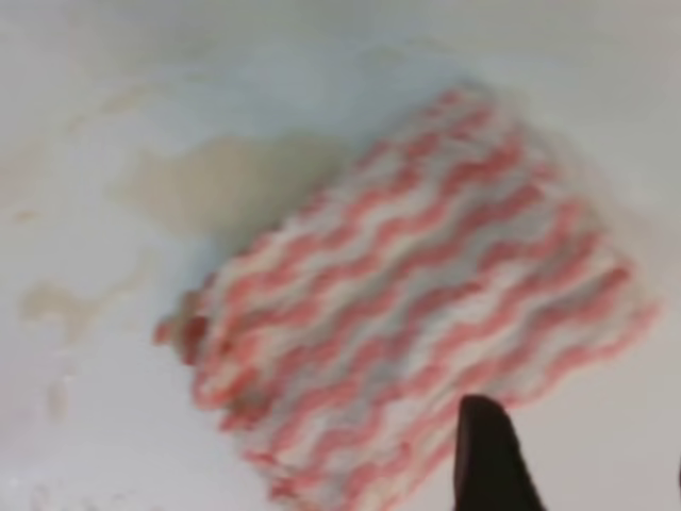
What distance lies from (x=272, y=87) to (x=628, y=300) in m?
0.124

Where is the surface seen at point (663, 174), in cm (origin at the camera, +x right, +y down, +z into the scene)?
(9.3, -2.8, 18.2)

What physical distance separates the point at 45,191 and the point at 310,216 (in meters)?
0.094

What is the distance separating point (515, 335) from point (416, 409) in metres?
0.037

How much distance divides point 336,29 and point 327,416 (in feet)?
0.394

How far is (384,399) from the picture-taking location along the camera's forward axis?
19.6cm

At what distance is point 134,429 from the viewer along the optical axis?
219 mm

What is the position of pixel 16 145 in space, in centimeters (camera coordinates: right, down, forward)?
(-10.8, -4.5, 22.5)

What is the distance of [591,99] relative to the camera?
0.187 meters

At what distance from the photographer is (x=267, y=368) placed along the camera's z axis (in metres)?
0.206

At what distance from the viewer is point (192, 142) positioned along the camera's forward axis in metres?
0.212

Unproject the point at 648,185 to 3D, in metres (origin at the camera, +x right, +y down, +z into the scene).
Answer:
(0.090, -0.025, 0.183)

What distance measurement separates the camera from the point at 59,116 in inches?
8.73

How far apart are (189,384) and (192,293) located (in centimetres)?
3.0

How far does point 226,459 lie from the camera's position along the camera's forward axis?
212mm

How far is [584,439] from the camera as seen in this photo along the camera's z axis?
187 mm

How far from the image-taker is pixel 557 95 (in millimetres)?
189

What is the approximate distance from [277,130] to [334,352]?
2.86 inches
